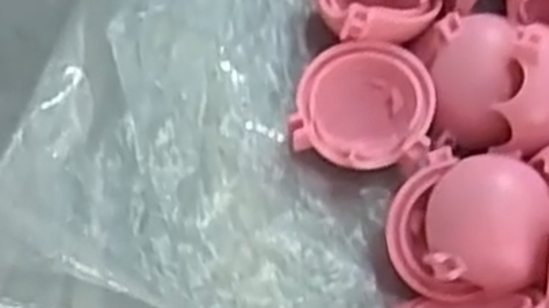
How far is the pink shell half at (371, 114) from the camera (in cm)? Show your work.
Opposite edges: (291, 115), (434, 115)
Actual size ≈ 3.2 cm
Apparent size = 434 − 291 = 143 px
Focal length ≈ 940 px
Depth = focal length × actual size ÷ apparent size = 940 × 3.2 ÷ 143 = 21.0 cm
